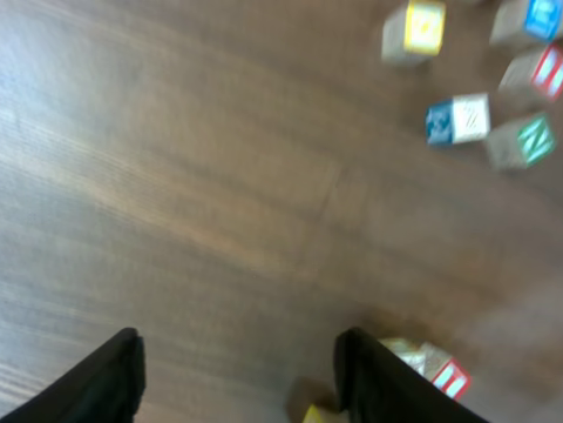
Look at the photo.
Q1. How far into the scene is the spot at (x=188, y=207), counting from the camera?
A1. I'd say 26.7 cm.

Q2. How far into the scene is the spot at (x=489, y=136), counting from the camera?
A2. I'd say 33.2 cm.

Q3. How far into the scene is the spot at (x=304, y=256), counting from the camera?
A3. I'd say 29.5 cm.

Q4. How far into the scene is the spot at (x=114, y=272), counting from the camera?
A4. I'd say 25.4 cm.

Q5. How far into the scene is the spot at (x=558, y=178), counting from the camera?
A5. I'd say 36.3 cm.

